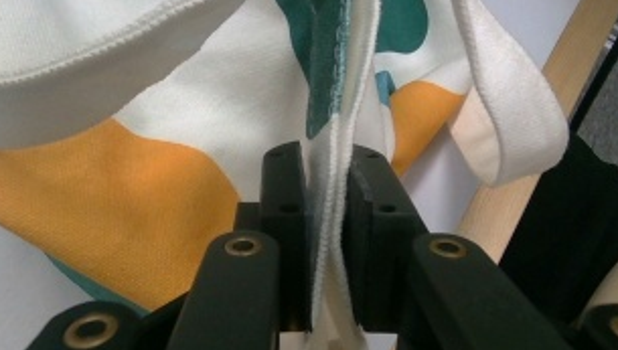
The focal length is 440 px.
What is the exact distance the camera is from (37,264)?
0.574ft

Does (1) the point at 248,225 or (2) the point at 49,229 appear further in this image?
(2) the point at 49,229

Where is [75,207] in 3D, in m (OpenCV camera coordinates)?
(-0.063, 0.009, 0.115)

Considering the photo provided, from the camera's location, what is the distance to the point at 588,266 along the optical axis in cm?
31.9

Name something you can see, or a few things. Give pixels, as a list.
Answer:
- loose bag handle (507, 102)

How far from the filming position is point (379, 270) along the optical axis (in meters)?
0.085

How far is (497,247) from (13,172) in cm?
22.8

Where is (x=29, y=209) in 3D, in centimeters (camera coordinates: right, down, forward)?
(-8.1, 1.0, 12.3)

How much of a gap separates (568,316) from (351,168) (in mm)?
283

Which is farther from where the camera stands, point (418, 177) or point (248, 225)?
point (418, 177)

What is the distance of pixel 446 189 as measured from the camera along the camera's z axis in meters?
0.233

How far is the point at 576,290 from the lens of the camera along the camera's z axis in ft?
1.021

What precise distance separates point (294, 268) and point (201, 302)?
26 mm

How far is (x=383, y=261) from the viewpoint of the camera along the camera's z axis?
0.085 metres

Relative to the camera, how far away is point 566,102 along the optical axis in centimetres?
27.6

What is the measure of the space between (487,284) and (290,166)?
0.168ft

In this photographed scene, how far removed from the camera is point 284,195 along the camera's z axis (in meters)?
0.091

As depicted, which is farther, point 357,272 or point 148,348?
point 357,272
